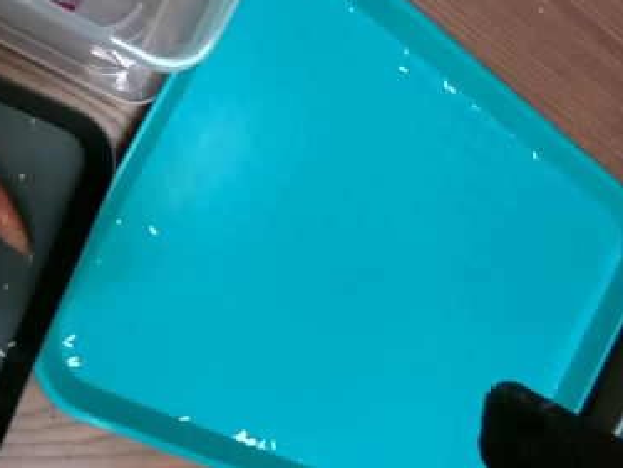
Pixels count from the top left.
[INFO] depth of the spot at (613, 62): 18 inches
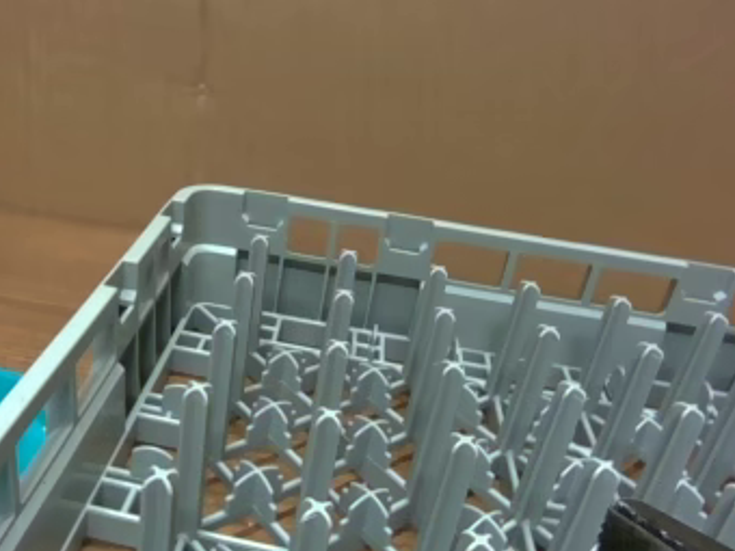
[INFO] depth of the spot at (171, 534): 9 inches
